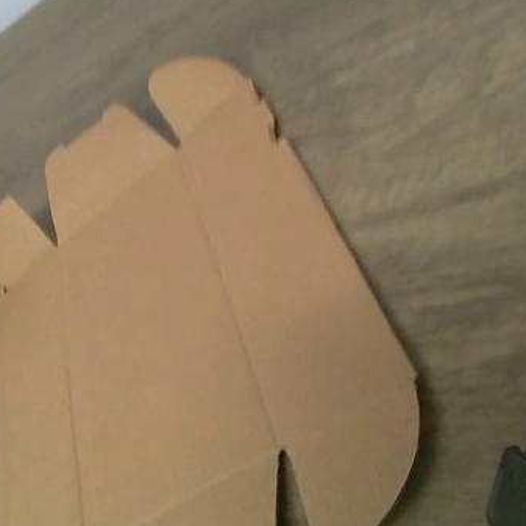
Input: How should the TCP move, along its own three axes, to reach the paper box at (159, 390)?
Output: Left: 0.8 in; down: 3.2 in; forward: 5.2 in
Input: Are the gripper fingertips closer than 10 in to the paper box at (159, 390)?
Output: Yes
